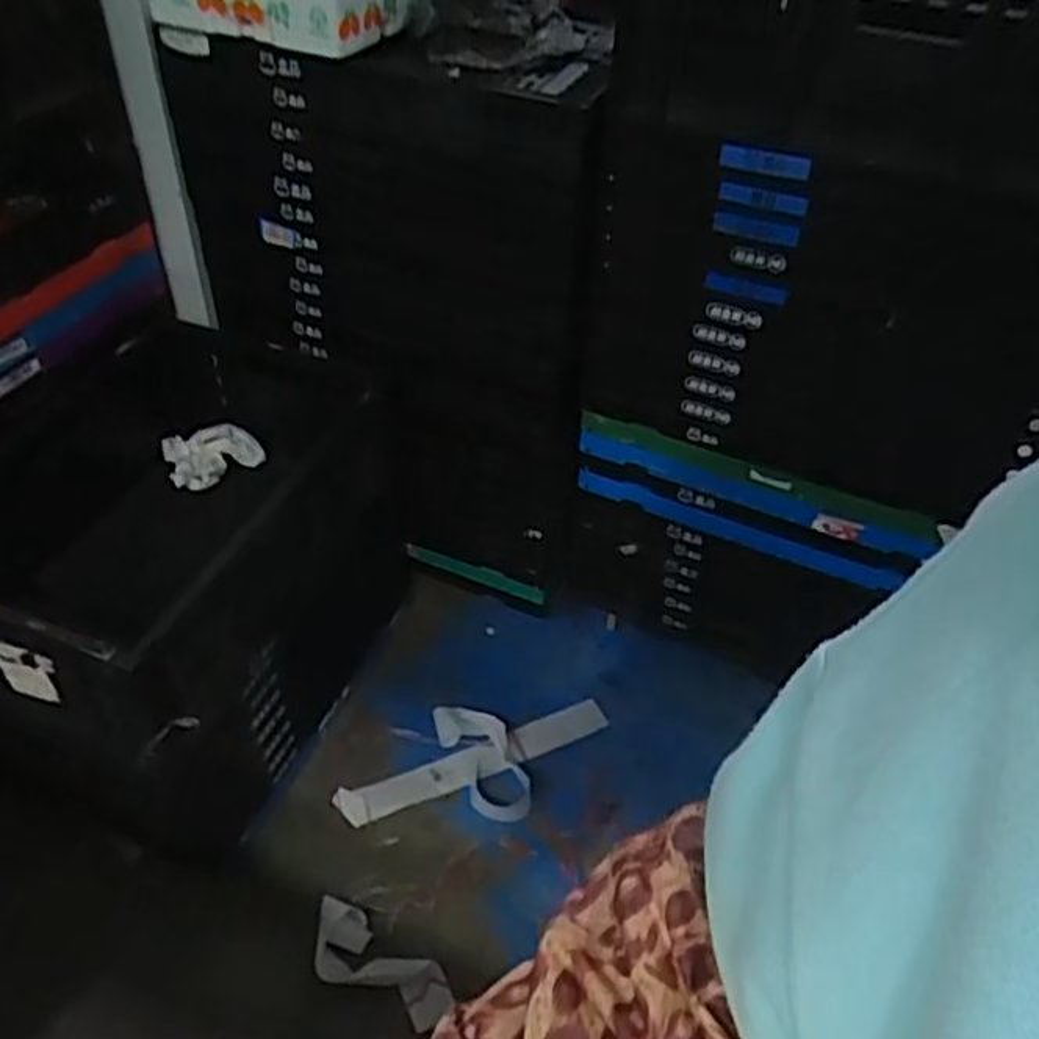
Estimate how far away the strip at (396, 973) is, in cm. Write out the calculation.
Opposite edges: (317, 929), (454, 1004)
Actual size: about 21.6 cm
Size in pixels = sqrt((454 - 317)^2 + (1004 - 929)^2) = 156 px
Focal length: about 900 px
Depth = focal length * actual size / size in pixels = 900 * 21.6 / 156 = 124.6 cm
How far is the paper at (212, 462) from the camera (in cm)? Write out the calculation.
Opposite edges: (169, 477), (263, 447)
Actual size: about 16.2 cm
Size in pixels = sqrt((263 - 169)^2 + (477 - 447)^2) = 99 px
Depth = focal length * actual size / size in pixels = 900 * 16.2 / 99 = 147.3 cm
